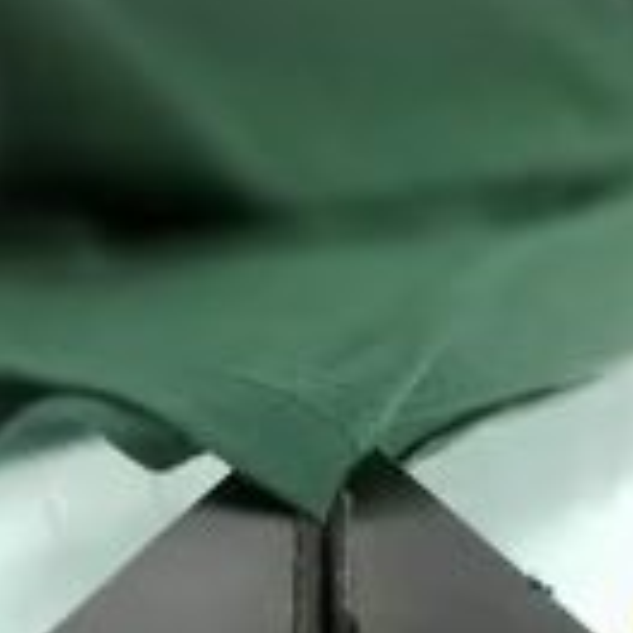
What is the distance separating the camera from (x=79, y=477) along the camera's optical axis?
1.060 ft

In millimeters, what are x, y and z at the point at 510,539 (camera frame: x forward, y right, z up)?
(457, 77, -88)

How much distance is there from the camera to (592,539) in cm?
49.6

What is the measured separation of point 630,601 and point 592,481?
6.7 cm

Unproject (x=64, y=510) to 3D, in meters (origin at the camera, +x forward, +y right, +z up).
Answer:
(0.322, -0.070, -0.054)

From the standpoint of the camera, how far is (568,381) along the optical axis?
471 mm

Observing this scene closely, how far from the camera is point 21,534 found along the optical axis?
0.314m

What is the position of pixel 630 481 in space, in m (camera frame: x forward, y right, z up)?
(0.515, 0.141, -0.074)

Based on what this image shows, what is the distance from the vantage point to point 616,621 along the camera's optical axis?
0.512 meters

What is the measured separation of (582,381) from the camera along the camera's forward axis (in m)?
0.482

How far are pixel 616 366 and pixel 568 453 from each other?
4.7cm

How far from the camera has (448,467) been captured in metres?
0.431

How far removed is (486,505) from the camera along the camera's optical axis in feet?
1.467

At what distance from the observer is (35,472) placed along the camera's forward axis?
315 mm
